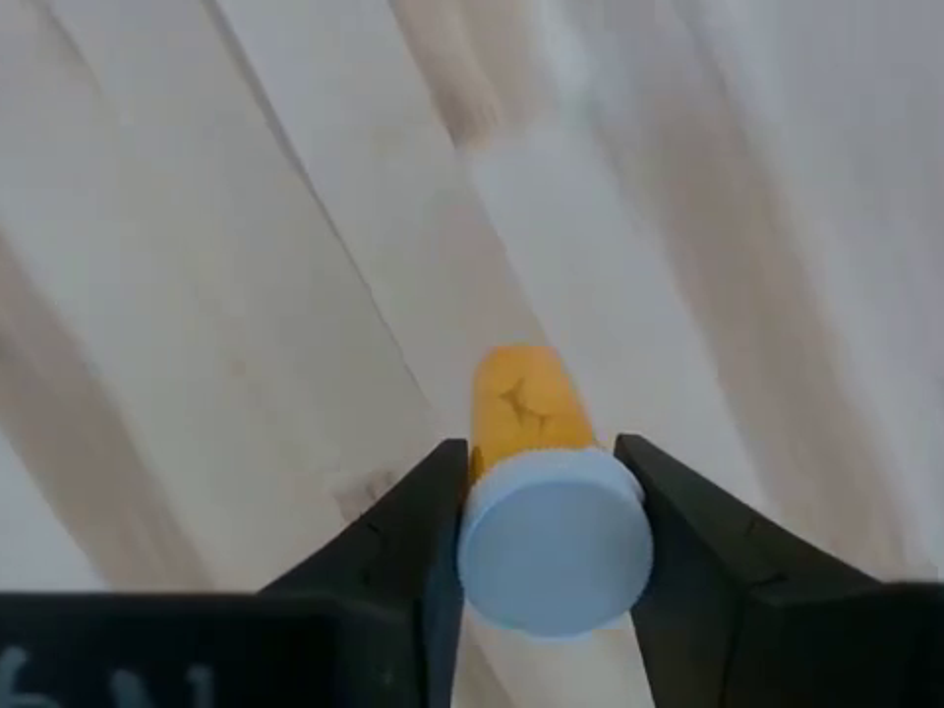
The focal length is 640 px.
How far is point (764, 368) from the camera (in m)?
0.20
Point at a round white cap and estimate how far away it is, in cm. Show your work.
Pixel: (539, 516)
Edge pixels: (459, 543), (651, 543)
Span in the image = 651 − 459 = 192 px
Physical span ≈ 2.5 cm
Depth = focal length × physical span / span in the image = 640 × 2.5 / 192 = 8.3 cm
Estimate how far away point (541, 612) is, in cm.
8.5
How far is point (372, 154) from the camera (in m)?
0.19
